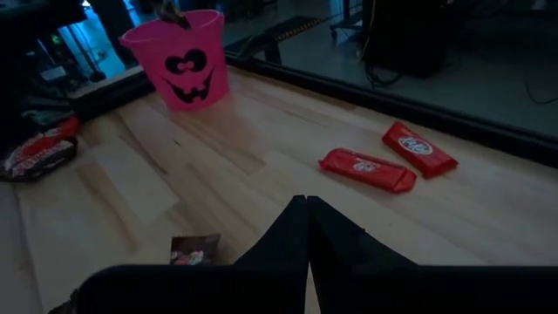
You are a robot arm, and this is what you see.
The vertical direction in the picture that takes the red candy bar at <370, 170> to the hot pink bucket at <179, 55> is up.
Horizontal move in the image needed to bring the red candy bar to the hot pink bucket at <179, 55>: left.
